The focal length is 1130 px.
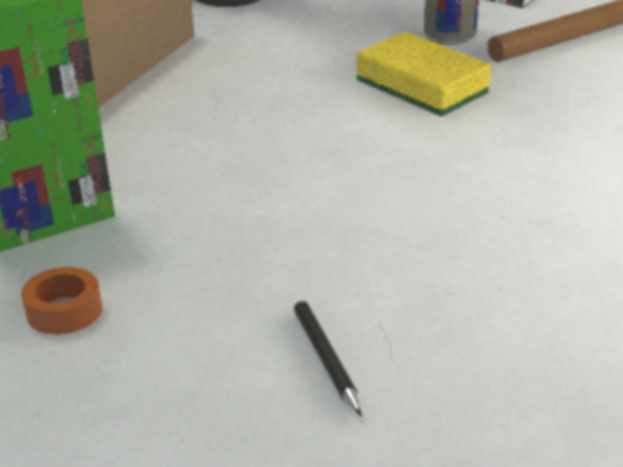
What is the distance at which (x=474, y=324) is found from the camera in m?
0.742

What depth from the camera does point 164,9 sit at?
1.073m

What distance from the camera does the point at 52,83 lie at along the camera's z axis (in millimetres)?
787

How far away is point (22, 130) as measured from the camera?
2.597 ft

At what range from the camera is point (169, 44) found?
1.094 metres

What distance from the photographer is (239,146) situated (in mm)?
949
